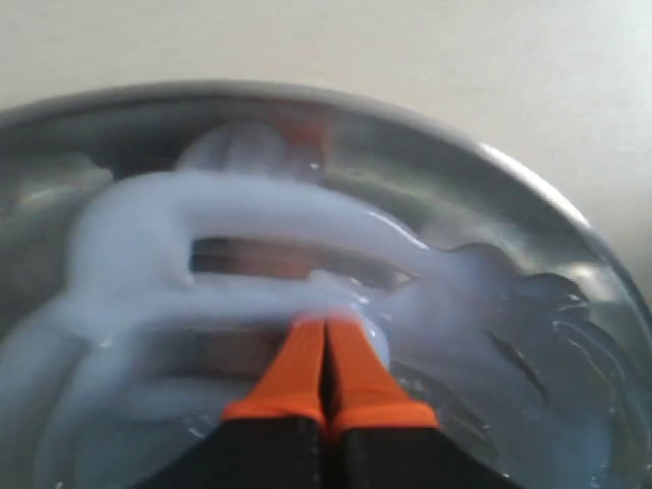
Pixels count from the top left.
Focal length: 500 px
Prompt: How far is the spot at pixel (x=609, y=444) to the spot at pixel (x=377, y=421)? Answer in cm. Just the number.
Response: 11.2

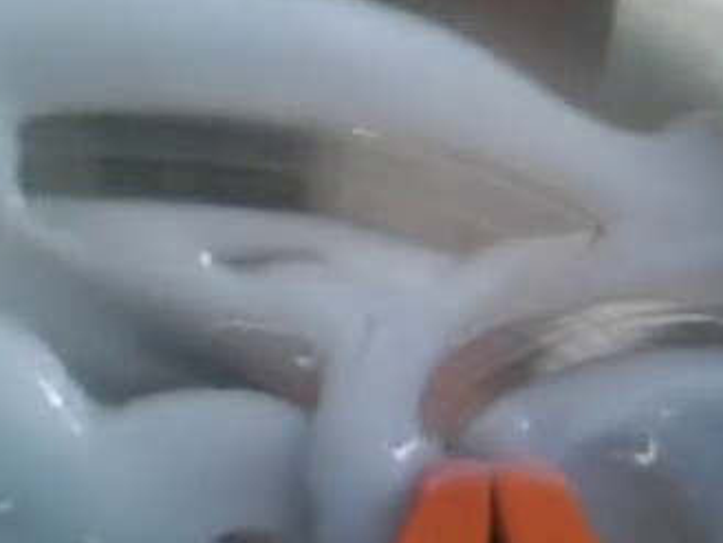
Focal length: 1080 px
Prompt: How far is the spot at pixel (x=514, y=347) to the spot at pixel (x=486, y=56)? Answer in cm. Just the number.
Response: 3.1

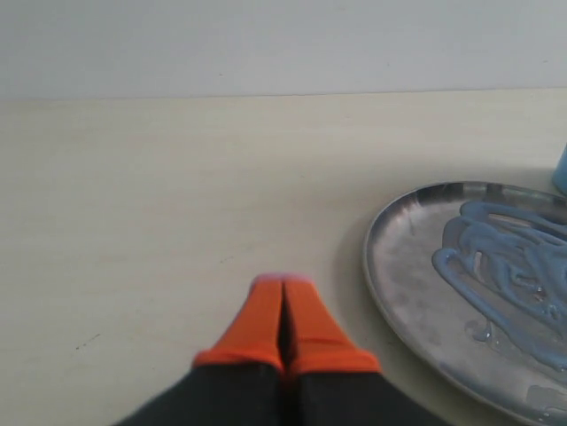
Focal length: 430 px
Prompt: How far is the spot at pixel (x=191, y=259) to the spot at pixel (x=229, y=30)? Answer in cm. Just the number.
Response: 35.8

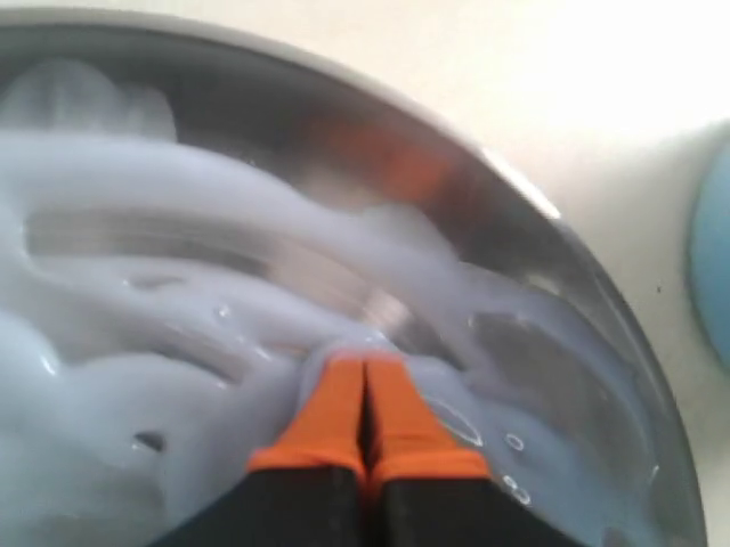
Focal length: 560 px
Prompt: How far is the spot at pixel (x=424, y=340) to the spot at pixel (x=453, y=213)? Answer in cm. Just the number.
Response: 3.0

